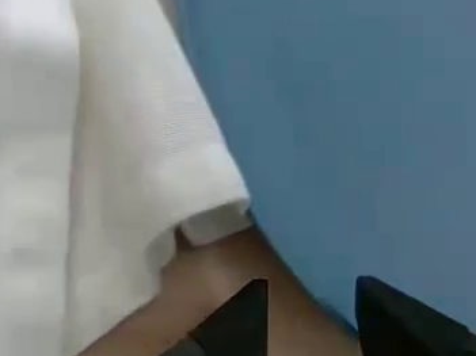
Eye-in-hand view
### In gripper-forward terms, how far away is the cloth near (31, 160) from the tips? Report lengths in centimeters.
1 centimeter more.

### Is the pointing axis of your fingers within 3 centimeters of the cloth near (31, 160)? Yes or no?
no

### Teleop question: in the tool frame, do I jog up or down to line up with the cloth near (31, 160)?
Move the gripper up.

